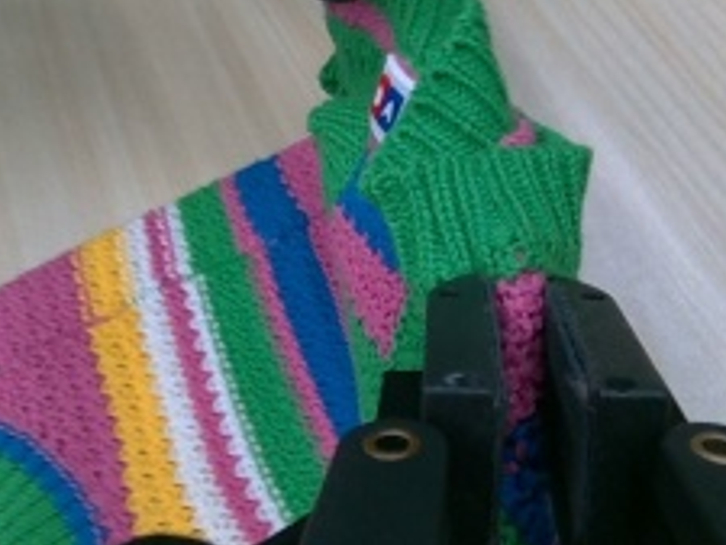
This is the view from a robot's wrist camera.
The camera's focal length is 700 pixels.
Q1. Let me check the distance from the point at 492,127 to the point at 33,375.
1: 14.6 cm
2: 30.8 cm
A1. 1

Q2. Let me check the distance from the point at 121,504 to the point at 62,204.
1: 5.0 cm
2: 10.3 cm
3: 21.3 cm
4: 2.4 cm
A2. 2

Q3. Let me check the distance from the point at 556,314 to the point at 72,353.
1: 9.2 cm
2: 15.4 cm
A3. 2

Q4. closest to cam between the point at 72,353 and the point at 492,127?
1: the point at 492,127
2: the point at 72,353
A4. 1

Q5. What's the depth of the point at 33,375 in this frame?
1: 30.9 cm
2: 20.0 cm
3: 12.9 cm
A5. 2

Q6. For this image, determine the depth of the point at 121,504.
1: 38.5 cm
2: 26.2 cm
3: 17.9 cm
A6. 3

